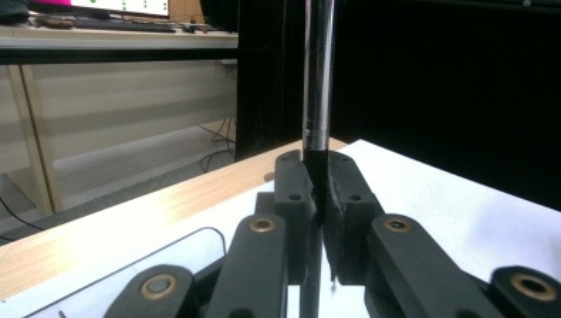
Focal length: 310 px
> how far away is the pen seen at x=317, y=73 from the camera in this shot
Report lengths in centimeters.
Roughly 8.7 cm from the viewpoint.
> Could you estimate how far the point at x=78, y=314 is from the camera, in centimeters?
Depth: 14.2 cm.
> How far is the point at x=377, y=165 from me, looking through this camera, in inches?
Close to 22.1 in.
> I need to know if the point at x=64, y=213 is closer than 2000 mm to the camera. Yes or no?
Yes.
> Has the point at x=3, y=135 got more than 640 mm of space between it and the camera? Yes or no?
Yes.
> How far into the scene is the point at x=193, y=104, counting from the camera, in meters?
Roughly 1.682 m.
